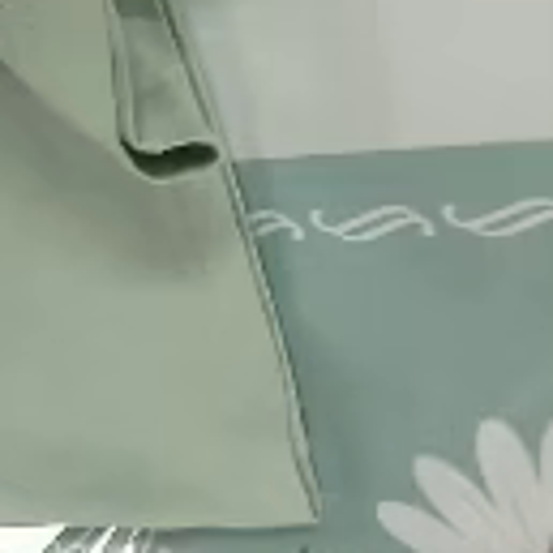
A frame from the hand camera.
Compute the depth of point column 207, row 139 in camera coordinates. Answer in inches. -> 10.9
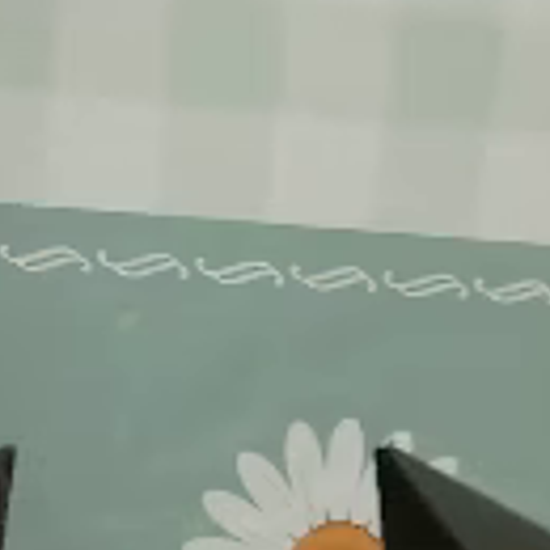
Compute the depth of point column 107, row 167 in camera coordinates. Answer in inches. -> 13.6
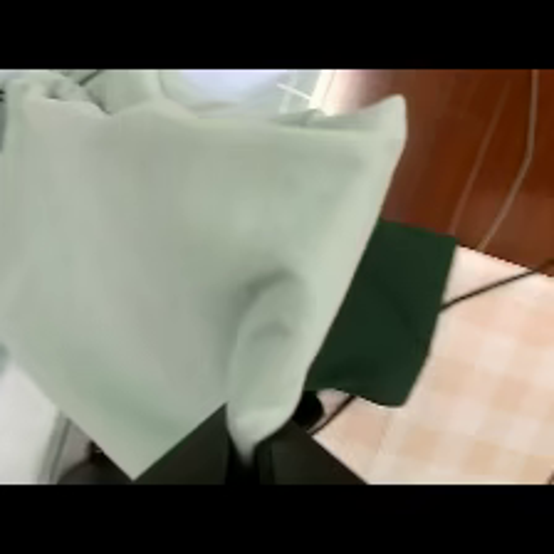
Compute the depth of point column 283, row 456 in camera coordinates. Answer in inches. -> 5.8
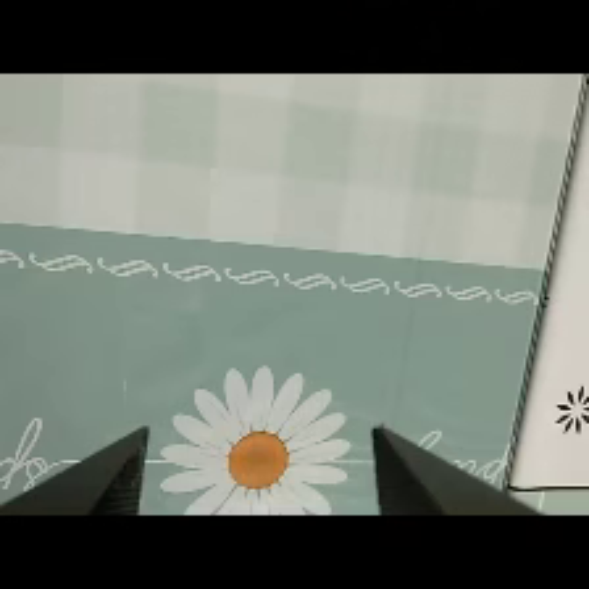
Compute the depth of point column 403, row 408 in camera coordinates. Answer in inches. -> 15.6
